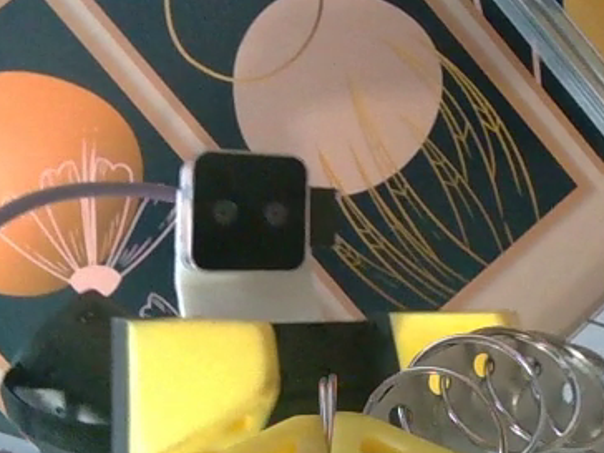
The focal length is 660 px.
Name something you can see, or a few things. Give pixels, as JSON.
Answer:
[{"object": "keyring", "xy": [329, 400]}]

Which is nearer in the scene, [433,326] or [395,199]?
[433,326]

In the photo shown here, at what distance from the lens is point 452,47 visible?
2.609 feet

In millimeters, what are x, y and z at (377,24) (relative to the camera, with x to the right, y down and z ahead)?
(92, -246, 790)

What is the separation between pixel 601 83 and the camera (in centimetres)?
78.1

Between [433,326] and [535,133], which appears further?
[535,133]

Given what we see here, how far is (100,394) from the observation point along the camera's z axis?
263 mm

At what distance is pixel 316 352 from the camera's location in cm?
20.7

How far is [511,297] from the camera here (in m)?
0.805

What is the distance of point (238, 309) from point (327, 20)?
62.9 cm

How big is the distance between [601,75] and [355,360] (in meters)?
0.700

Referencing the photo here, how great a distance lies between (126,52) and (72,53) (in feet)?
0.207

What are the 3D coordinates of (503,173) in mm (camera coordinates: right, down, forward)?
(249, -66, 803)

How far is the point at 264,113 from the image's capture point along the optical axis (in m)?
0.785

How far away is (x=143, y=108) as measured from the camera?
2.541 feet

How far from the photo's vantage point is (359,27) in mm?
789

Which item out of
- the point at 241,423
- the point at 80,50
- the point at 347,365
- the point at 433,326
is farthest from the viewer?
the point at 80,50

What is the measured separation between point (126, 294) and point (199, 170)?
587 mm
